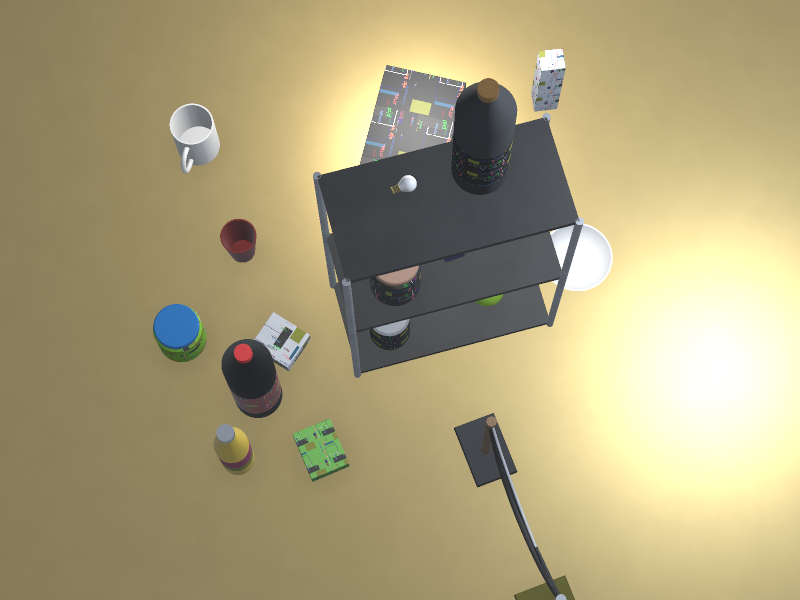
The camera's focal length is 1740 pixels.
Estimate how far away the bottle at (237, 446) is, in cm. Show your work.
True span ≈ 5.8 cm
Edge pixels: (218, 456), (248, 441)
Span in the image = sqrt((248 - 218)^2 + (456 - 441)^2) = 34 px
Depth = focal length * true span / span in the image = 1740 * 5.8 / 34 = 296.8 cm
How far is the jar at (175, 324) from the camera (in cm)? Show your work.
True span ≈ 11.1 cm
Edge pixels: (166, 306), (192, 359)
Span in the image = sqrt((192 - 166)^2 + (359 - 306)^2) = 59 px
Depth = focal length * true span / span in the image = 1740 * 11.1 / 59 = 327.4 cm
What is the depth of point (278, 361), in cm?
316.8
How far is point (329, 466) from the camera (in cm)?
311.5
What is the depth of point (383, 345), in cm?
315.8
